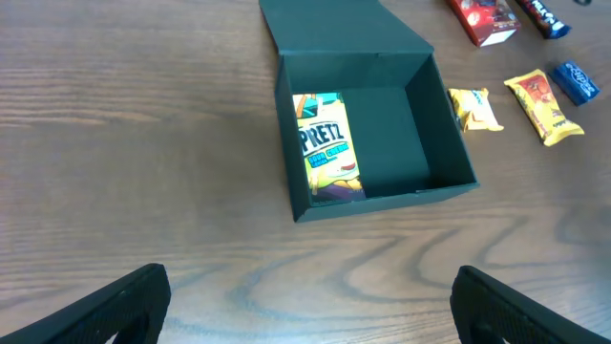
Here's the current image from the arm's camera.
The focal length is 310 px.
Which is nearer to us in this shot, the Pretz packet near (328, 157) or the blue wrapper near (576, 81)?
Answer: Pretz packet
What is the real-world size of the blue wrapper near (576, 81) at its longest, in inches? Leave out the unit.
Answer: 3.0
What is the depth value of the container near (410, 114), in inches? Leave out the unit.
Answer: 17.8
